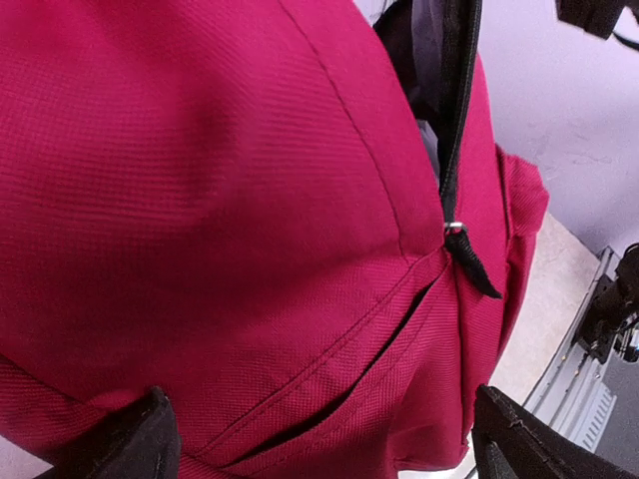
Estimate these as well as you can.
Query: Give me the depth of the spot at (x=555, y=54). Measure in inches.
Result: 20.2in or so.
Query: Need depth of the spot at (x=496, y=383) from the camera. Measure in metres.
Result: Approximately 0.347m.
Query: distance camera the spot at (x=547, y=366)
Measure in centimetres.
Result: Depth: 37.1cm.
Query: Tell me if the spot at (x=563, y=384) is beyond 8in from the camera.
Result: yes
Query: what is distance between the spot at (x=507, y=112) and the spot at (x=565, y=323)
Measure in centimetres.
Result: ~46.4cm
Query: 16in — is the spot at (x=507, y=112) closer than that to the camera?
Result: no
